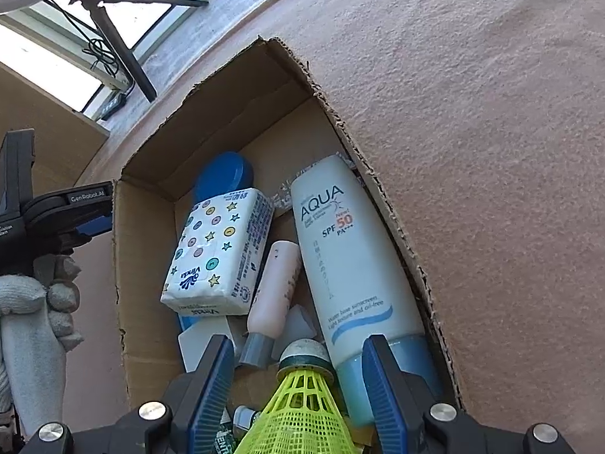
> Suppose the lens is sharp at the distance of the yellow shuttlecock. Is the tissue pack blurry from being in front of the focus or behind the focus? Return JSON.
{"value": "behind the focus"}
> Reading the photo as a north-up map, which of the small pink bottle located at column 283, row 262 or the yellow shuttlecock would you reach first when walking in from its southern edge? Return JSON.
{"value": "the yellow shuttlecock"}
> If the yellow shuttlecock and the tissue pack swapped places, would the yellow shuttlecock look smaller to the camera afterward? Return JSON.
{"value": "yes"}
